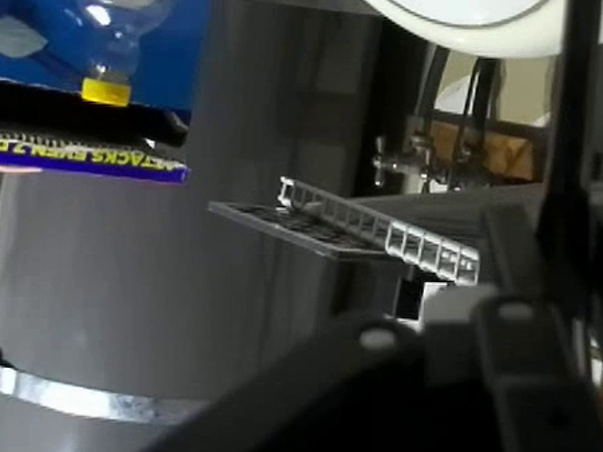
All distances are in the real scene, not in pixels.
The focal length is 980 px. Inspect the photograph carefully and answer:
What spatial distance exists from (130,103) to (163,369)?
21.01 inches

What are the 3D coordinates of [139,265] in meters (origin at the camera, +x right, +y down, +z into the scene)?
(-0.201, 0.048, 1.264)

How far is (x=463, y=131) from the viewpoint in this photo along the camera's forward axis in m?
1.149

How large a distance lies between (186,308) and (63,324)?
157 millimetres

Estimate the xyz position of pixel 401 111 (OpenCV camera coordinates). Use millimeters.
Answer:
(142, -162, 1368)

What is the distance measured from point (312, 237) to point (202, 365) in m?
0.579

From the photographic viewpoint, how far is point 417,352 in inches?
4.59

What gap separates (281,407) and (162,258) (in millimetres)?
1171

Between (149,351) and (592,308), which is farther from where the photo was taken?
(149,351)

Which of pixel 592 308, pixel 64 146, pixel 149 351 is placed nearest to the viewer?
pixel 592 308

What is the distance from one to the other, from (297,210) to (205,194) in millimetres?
441

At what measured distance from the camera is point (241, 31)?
4.140ft

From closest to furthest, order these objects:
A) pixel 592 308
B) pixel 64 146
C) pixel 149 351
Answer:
pixel 592 308 < pixel 64 146 < pixel 149 351

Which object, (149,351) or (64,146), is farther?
(149,351)

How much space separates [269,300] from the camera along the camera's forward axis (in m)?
1.315

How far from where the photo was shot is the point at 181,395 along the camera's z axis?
128.6 centimetres

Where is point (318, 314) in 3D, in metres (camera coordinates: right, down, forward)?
(0.025, 0.118, 1.332)

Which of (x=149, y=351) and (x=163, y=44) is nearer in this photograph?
(x=163, y=44)

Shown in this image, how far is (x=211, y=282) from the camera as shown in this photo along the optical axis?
1280 mm

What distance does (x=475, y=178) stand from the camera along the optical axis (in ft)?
3.663

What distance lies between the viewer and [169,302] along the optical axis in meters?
1.269

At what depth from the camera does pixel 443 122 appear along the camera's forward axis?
1.224m

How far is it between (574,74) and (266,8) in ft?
3.793
